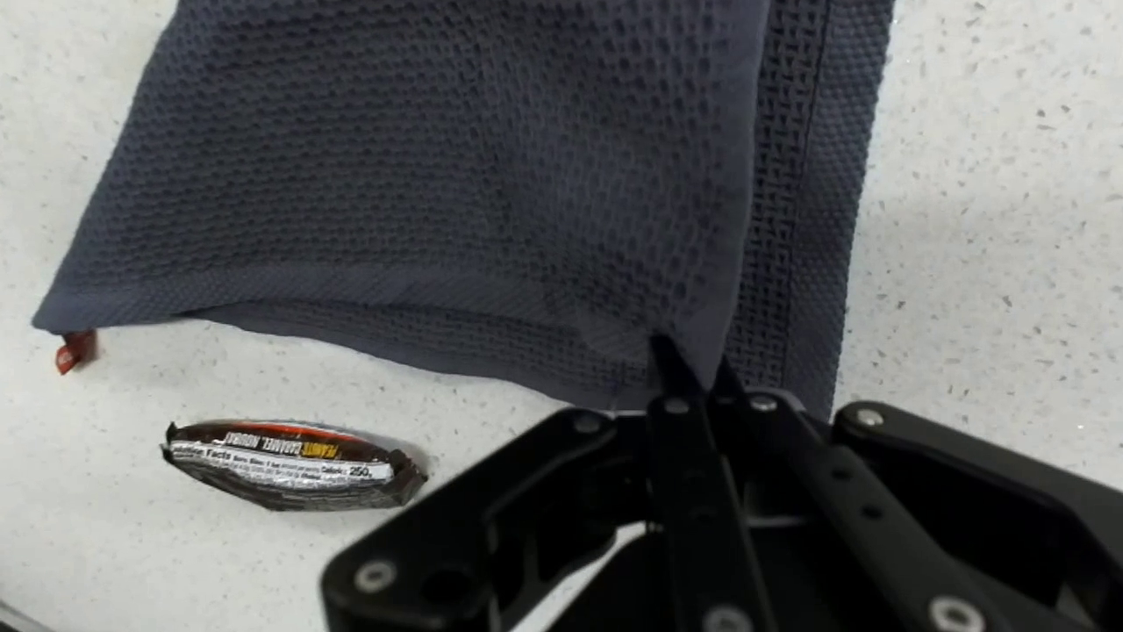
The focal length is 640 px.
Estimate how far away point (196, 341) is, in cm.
29.5
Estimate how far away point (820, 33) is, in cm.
18.0
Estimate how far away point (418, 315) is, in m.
0.243
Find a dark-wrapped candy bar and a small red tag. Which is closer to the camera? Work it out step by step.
Dark-wrapped candy bar: at (290, 466), depth ≈ 27.9 cm
Small red tag: at (76, 352), depth ≈ 31.7 cm
Compare the depths: 27.9 < 31.7
Answer: dark-wrapped candy bar
